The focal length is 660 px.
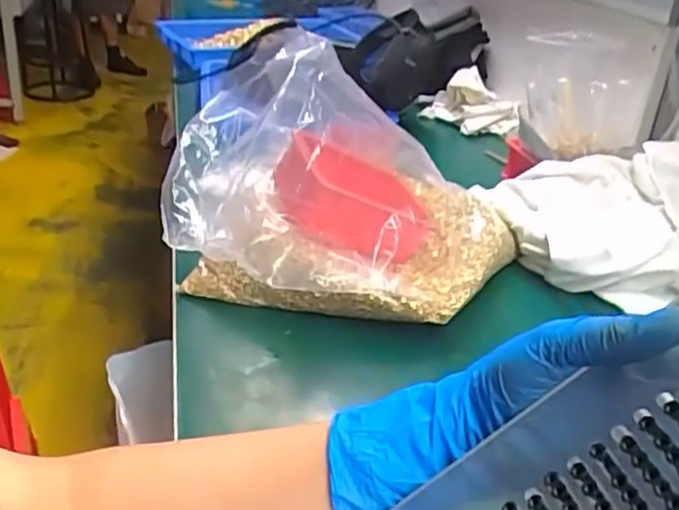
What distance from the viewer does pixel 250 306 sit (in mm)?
602

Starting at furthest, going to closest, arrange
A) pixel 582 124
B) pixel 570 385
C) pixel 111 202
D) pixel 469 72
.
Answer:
pixel 111 202
pixel 469 72
pixel 582 124
pixel 570 385

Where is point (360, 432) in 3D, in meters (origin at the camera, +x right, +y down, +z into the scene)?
(0.010, 0.086, 0.323)

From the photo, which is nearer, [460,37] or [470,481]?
[470,481]

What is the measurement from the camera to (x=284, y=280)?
0.557 m

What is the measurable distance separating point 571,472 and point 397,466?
0.271 ft

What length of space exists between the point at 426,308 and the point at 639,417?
0.304m

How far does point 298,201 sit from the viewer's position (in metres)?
0.531

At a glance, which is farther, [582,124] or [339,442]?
[582,124]

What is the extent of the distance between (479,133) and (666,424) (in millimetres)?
920

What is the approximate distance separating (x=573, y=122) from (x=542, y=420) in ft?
2.080

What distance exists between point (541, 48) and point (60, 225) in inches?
86.75

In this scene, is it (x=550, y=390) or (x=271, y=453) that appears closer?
(x=550, y=390)

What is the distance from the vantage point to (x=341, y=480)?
314 mm

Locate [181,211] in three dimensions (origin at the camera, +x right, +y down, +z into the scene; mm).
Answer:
(-141, -38, 591)

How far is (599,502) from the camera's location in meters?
0.245

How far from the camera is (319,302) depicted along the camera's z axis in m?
0.573

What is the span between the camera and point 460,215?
672mm

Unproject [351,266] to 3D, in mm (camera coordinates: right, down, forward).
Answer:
(10, 10, 561)

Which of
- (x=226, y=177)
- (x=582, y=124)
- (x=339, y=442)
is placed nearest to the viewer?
(x=339, y=442)

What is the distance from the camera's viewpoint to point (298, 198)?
0.530 meters

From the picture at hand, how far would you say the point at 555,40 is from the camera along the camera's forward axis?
80.1cm

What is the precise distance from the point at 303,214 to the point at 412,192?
0.217 m
